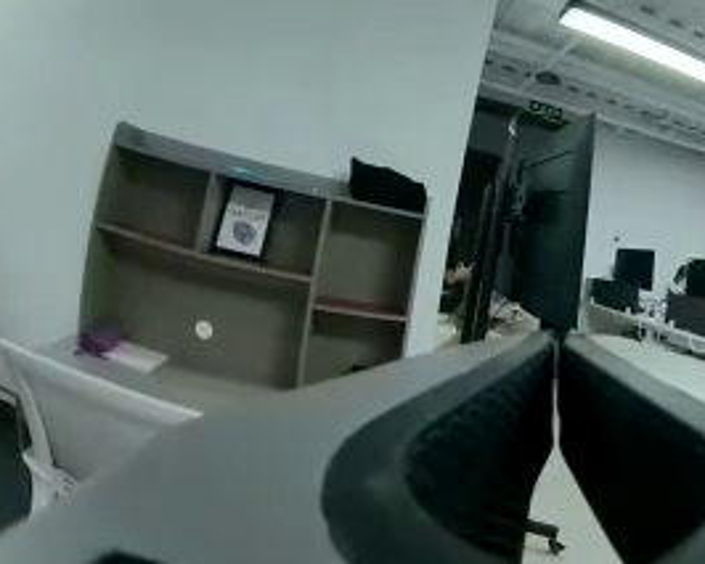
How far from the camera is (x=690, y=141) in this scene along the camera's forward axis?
3017mm

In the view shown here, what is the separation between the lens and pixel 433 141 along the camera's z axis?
3.909 feet

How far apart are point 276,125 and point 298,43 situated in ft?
0.87

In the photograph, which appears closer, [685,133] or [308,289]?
[308,289]

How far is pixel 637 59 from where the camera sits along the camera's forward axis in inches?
86.04

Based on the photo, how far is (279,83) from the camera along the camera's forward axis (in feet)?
3.93

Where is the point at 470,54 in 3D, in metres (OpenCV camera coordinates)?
(0.336, -0.735, 1.144)

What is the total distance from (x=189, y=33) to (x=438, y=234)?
101.1 cm

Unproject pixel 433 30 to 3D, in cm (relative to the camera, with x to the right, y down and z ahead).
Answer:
(20.4, -80.5, 114.1)

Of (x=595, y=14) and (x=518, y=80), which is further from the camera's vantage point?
(x=518, y=80)

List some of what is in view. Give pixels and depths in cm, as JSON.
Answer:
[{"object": "shelf", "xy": [253, 260], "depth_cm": 121.5}]

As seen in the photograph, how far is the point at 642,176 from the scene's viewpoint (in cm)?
338.1

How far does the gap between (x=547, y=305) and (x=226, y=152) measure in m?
1.10

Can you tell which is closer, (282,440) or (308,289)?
(282,440)

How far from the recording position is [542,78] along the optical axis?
295.1 centimetres

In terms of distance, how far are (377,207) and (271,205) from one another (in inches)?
12.71

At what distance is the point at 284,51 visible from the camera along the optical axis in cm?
118.5

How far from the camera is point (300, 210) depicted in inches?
48.65
